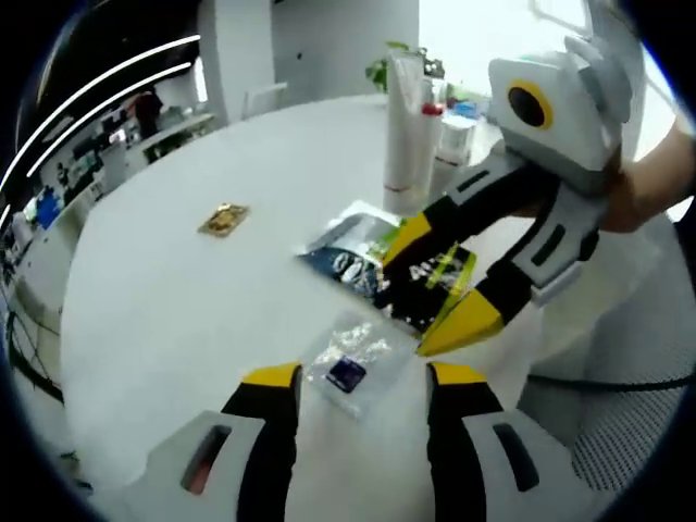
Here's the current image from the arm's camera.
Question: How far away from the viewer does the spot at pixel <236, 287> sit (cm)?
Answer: 20.3

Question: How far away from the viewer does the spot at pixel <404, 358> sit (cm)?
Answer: 15.7

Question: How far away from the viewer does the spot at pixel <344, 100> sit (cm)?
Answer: 105.3

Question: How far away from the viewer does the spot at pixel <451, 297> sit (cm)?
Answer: 19.0

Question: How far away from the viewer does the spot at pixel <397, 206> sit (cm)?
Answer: 27.0

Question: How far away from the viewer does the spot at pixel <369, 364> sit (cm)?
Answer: 15.5

